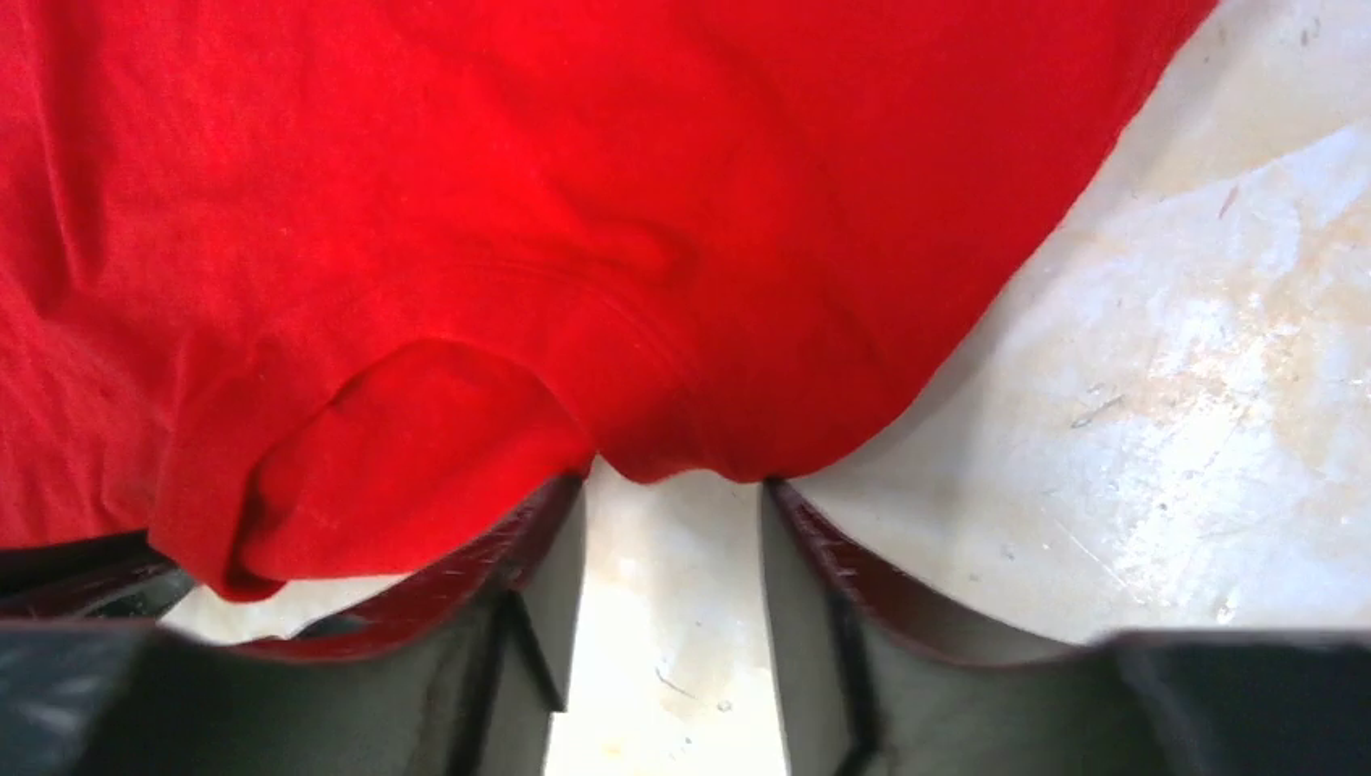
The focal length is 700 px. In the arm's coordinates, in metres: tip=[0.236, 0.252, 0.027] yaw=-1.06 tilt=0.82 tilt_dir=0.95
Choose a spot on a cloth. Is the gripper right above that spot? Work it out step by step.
Cloth: pixel (435, 246)
Spot straight below the gripper: (683, 479)
Offset right in the image: about -0.068 m
Offset up in the image: about 0.053 m
Image right, in the arm's axes = (cos(yaw), sin(yaw)) = (cos(-1.06), sin(-1.06)) = (0.489, -0.872)
Image up, in the arm's axes = (-sin(yaw), cos(yaw)) = (0.872, 0.489)
Move = offset right * image right + offset up * image up = -0.068 * (0.489, -0.872) + 0.053 * (0.872, 0.489) = (0.013, 0.085) m
Goal = tip + move = (0.236, 0.252) + (0.013, 0.085) = (0.249, 0.337) m
Distance to move = sqrt(0.013^2 + 0.085^2) = 0.086 m
Lined up (within 0.02 m)? 0.086 >= 0.02, so no
